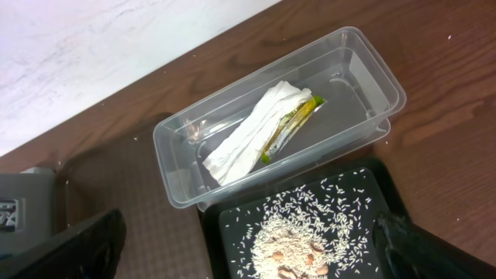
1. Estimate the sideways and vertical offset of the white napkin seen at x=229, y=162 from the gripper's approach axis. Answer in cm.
2.8 centimeters left and 13.4 centimeters down
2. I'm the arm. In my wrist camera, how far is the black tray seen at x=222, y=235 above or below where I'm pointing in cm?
23.6 centimeters down
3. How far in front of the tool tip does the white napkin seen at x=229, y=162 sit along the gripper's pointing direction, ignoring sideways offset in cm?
28.4 centimeters
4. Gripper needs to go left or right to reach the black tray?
left
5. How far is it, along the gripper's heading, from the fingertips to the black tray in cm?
22.7 centimeters
